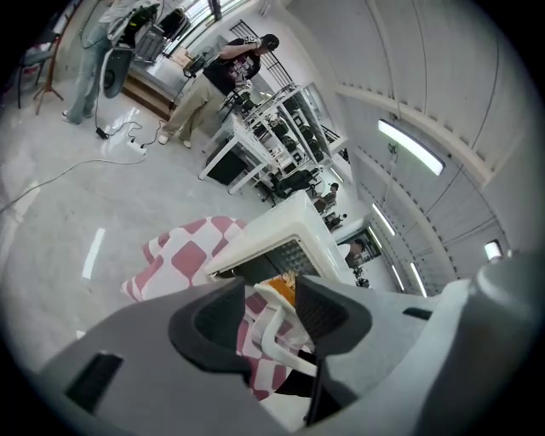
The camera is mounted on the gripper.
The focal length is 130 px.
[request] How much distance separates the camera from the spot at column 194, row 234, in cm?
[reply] 30.9 cm
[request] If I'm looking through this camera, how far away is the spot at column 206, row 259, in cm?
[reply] 30.2 cm
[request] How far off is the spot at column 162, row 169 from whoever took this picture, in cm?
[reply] 105.4 cm
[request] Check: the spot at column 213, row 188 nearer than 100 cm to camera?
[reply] no
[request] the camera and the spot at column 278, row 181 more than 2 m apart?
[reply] yes
